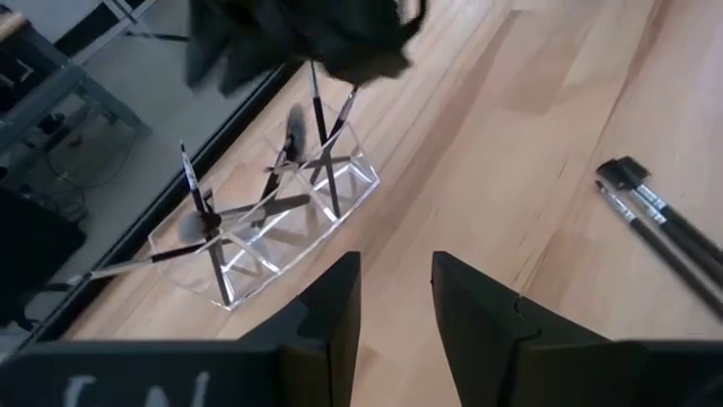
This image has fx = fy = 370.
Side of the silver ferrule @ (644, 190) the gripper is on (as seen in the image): left
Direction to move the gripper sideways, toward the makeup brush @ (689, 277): right.
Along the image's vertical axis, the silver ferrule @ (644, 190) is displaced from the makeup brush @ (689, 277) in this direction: up.
